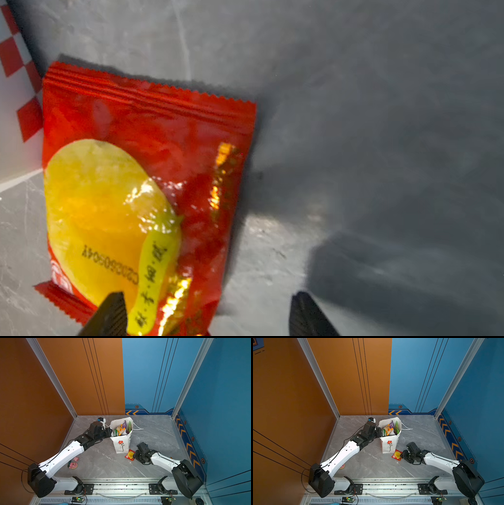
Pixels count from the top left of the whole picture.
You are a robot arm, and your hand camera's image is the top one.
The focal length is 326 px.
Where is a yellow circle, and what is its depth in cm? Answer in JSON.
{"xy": [135, 193], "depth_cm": 10.6}
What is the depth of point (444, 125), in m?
0.07
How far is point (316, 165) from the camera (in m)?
0.09
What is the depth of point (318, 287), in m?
0.10
